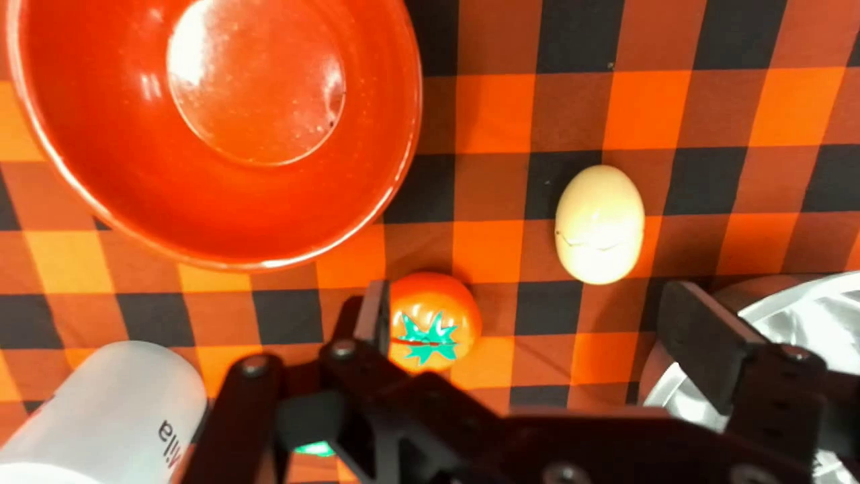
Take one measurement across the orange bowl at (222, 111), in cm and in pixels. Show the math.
Actual span ~ 16.3 cm
Opposite edges: (35, 135), (417, 135)
Apparent span = 417 - 35 = 382 px
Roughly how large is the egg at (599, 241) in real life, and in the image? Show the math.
Actual span ~ 6.4 cm
Opposite edges: (599, 165), (599, 284)
Apparent span = 284 - 165 = 119 px
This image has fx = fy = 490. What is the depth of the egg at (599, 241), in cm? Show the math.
Depth = focal length * actual span / apparent span = 490 * 6.4 / 119 = 26.4 cm
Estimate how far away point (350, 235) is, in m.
0.225
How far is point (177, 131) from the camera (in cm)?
25.7
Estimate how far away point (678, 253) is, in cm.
29.6
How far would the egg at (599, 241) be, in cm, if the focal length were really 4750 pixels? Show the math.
Depth = focal length * actual span / apparent span = 4750 * 6.4 / 119 = 255.5 cm
